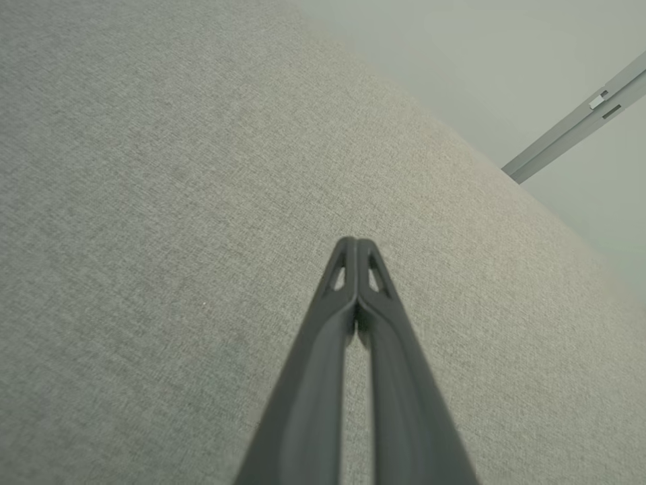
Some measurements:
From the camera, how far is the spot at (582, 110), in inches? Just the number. 22.7
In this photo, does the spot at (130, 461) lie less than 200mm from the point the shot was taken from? Yes.
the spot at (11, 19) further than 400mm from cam No.
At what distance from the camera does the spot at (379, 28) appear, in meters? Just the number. 0.575
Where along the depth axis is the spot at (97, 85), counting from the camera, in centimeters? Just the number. 18.1
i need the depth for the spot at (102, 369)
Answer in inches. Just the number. 4.9
